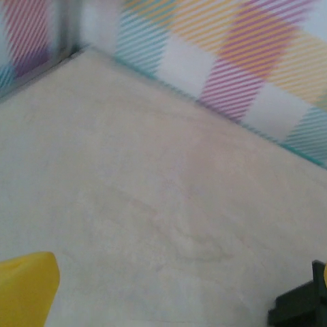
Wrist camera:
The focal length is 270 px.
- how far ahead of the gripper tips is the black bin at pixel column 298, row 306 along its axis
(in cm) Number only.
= 8.4
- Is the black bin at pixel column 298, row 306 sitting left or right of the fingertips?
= right
